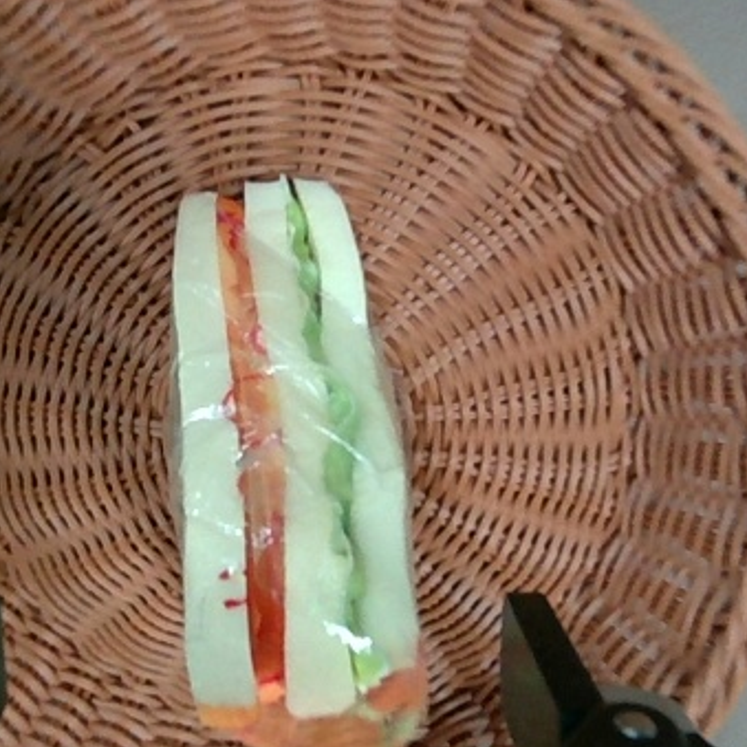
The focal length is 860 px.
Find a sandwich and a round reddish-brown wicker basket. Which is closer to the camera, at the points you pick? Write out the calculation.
Sandwich: at (285, 470), depth ~ 19.4 cm
Round reddish-brown wicker basket: at (637, 338), depth ~ 26.1 cm
Comparison: 19.4 < 26.1
Closer: sandwich
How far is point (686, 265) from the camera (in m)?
0.238
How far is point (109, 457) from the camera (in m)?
0.275
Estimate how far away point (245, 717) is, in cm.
19.2
